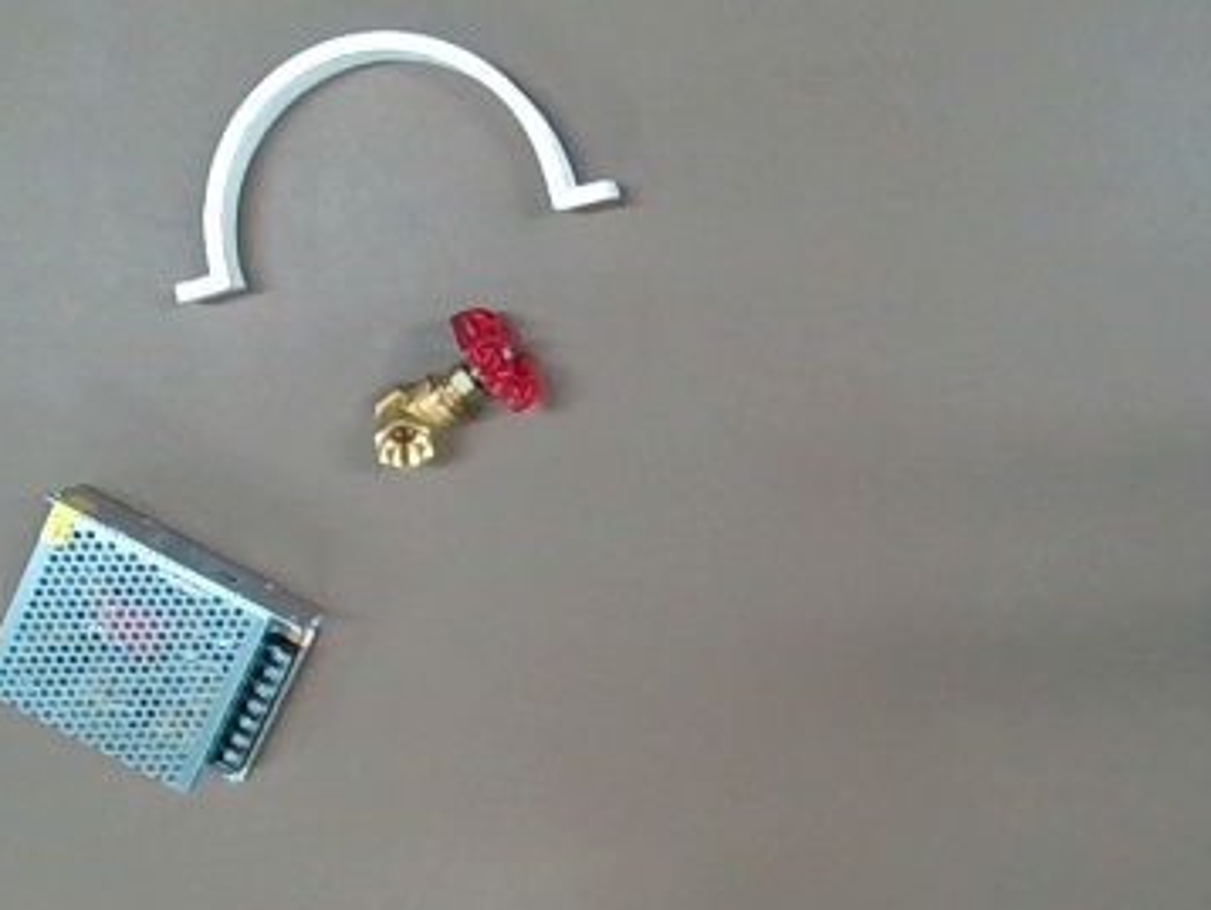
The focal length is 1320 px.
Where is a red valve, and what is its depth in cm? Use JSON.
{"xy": [505, 370], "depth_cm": 56.0}
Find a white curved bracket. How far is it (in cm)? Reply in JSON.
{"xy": [302, 72], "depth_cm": 56.2}
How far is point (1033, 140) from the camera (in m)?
0.572
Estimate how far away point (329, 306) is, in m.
0.599
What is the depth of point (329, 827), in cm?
64.7
